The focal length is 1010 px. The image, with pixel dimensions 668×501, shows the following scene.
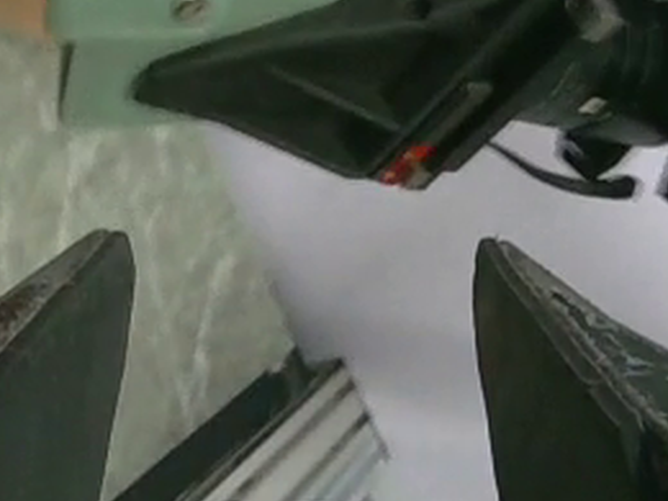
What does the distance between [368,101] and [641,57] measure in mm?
100

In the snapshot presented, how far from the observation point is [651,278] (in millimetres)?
708

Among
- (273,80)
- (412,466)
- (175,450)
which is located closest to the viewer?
(273,80)

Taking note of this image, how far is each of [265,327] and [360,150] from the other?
1.530ft

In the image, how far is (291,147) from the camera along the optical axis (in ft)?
1.010

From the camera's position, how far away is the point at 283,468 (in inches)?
28.78

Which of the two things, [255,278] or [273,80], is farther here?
[255,278]

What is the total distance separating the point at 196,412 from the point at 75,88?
0.428 meters

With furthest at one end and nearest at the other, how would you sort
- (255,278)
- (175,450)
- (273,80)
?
(255,278) → (175,450) → (273,80)

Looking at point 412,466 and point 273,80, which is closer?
point 273,80

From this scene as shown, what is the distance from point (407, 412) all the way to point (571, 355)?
74.2 cm

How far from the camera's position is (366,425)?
838mm

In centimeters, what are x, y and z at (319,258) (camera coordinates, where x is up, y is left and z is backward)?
(-0.5, 1.2, -81.3)

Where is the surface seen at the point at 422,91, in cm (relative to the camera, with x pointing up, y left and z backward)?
(4.7, -2.6, -29.3)

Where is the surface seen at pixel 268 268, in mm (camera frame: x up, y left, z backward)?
(-13, 51, -789)

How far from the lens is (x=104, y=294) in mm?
131

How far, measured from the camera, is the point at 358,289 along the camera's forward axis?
2.664ft

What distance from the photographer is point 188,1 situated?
0.832 feet

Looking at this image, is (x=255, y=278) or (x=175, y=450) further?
(x=255, y=278)

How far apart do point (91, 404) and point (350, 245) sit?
676 mm

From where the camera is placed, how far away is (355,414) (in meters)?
0.831

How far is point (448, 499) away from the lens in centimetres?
84.1

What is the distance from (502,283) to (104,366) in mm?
52
